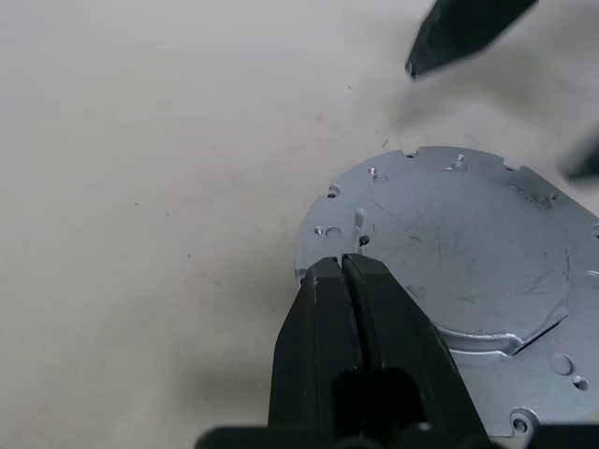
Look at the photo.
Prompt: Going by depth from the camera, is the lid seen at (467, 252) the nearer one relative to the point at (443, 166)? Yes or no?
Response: yes

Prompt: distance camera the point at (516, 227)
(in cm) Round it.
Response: 11

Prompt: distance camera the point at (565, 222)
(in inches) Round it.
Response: 5

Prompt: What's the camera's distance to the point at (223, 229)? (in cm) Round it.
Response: 15

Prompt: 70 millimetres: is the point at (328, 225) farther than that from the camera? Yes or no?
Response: yes

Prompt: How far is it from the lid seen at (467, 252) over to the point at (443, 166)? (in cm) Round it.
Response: 4

